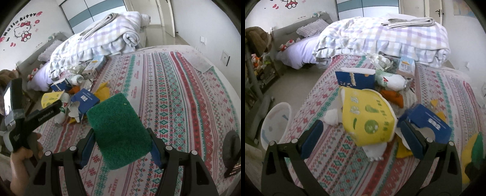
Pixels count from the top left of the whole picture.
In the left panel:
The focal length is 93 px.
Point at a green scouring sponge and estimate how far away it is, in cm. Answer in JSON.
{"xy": [119, 129], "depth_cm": 9.9}
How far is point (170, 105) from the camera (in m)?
0.174
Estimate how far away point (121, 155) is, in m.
0.087
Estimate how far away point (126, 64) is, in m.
0.310
